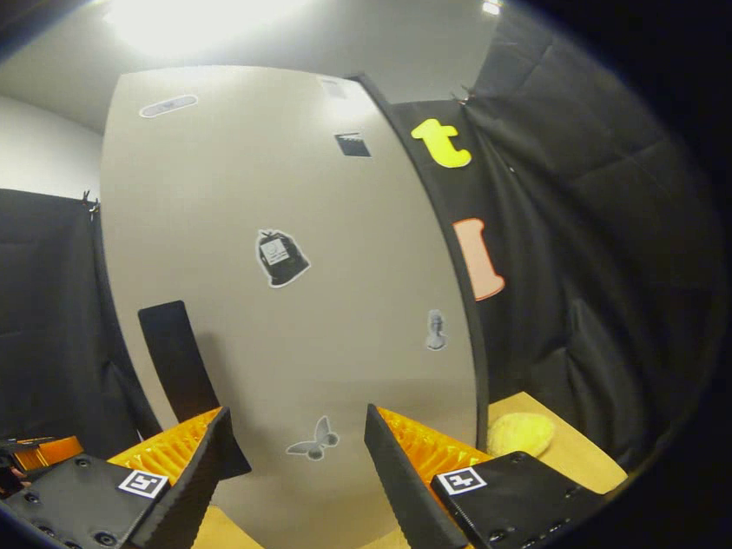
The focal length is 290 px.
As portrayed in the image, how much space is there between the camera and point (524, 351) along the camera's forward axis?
2.938ft

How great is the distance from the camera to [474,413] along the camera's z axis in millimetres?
341

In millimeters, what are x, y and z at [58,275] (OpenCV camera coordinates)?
(-1051, -29, 515)

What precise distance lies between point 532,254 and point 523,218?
0.154m

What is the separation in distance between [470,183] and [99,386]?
1574 millimetres

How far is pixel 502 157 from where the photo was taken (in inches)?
36.91

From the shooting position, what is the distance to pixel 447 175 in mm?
931

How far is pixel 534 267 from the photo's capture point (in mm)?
896

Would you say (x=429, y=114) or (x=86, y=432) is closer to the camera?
(x=86, y=432)

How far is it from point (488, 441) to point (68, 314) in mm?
1386

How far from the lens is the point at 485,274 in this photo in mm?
894

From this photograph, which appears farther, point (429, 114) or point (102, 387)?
point (429, 114)

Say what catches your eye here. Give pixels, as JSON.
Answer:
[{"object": "black handle", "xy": [178, 358]}]

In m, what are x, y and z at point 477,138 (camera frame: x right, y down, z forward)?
(0.514, -0.650, 0.993)

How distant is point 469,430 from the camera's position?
33.7cm

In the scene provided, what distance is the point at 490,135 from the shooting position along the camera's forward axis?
0.939 meters

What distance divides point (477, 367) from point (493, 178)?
36.23 inches
